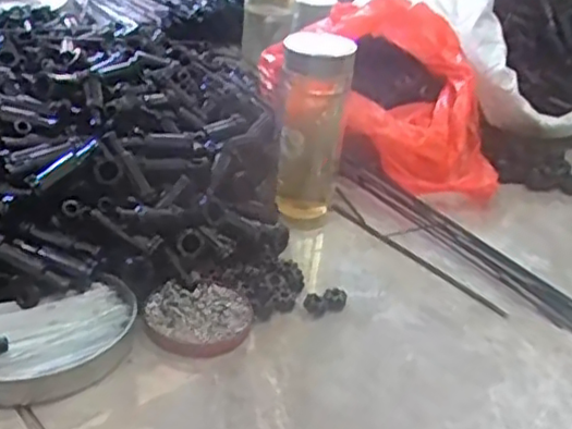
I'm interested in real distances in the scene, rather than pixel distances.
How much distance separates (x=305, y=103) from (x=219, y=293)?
180 mm

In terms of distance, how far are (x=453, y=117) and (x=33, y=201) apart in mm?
461

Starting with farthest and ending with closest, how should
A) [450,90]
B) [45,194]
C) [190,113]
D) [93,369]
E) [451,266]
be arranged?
[450,90]
[190,113]
[451,266]
[45,194]
[93,369]

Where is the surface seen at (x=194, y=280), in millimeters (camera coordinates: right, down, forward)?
(-74, 53, 582)

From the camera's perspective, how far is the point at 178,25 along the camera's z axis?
1043 millimetres

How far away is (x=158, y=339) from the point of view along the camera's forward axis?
20.61 inches

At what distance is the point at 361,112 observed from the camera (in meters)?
0.755

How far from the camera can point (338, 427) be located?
47.8 centimetres

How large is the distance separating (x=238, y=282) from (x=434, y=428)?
0.191 metres

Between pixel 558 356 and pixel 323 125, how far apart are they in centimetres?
27.2

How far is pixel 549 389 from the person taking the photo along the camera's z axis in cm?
53.1

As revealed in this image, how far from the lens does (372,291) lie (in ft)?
2.011

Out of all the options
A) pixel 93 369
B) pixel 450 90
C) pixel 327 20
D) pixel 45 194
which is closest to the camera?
pixel 93 369

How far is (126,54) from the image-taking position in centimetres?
72.1

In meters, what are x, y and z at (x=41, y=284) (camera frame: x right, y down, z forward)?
(-0.178, 0.051, 0.520)

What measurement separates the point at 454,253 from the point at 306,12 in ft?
1.666

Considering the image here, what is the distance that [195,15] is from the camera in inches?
43.53

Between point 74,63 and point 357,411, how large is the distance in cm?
45.5

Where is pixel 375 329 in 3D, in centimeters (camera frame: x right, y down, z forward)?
(7.1, 9.1, 57.3)

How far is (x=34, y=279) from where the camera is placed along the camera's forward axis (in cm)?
51.6

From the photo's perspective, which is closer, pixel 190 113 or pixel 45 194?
pixel 45 194

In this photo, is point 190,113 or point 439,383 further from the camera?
point 190,113

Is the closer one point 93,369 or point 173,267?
point 93,369
